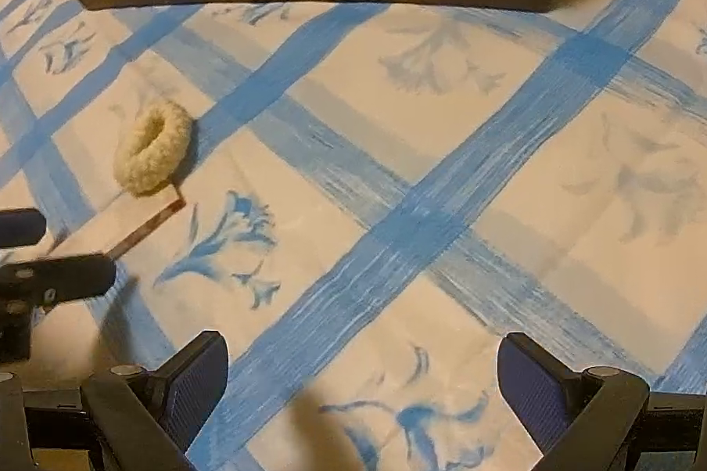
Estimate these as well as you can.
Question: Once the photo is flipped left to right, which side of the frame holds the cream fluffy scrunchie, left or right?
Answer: Right

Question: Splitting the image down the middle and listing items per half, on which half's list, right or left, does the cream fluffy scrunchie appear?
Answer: Left

